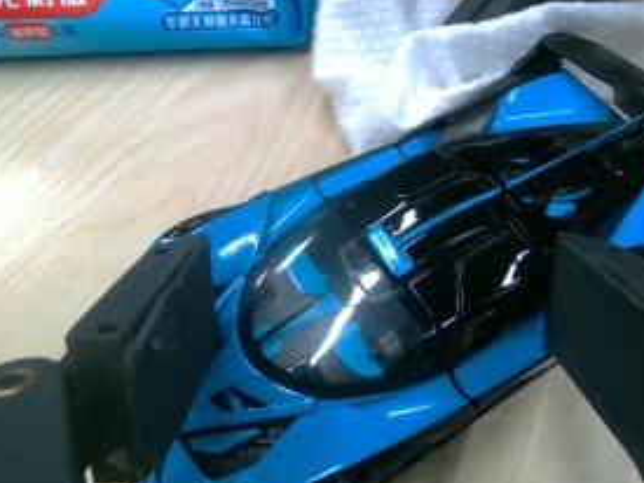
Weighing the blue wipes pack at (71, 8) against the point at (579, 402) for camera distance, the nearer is the point at (579, 402).
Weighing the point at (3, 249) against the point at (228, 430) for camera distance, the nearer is the point at (228, 430).
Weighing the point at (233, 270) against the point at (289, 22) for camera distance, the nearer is the point at (233, 270).
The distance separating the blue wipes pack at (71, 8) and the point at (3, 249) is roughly 8 cm.
